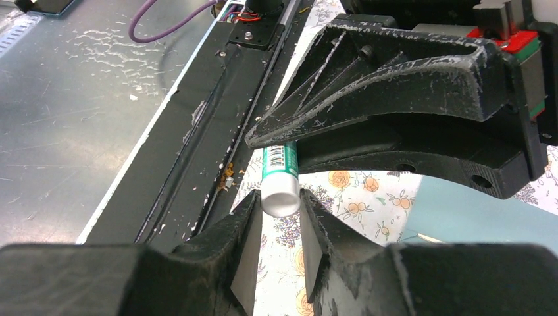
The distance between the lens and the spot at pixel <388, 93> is 103 millimeters.
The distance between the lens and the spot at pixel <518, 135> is 95 millimeters.
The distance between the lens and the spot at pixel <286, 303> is 290 millimeters.
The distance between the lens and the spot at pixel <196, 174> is 365 millimeters.
